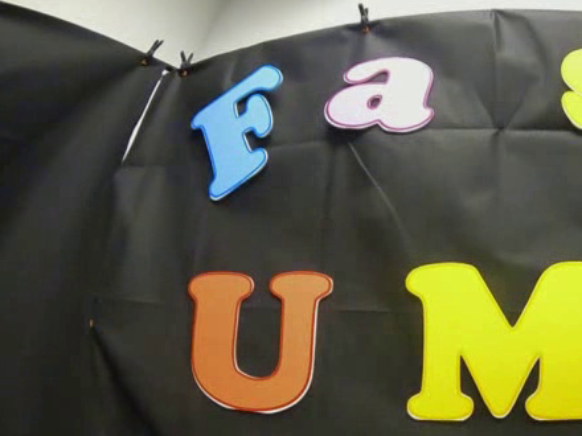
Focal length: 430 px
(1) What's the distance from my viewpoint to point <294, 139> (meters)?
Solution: 0.85 m from the camera.
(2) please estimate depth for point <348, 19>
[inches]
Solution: Estimated at 38 in.
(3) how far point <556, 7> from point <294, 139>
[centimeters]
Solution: About 68 cm.
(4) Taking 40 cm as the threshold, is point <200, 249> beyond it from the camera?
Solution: Yes.
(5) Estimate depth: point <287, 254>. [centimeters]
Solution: Approximately 78 cm.
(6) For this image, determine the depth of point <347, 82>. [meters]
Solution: 0.85 m from the camera.
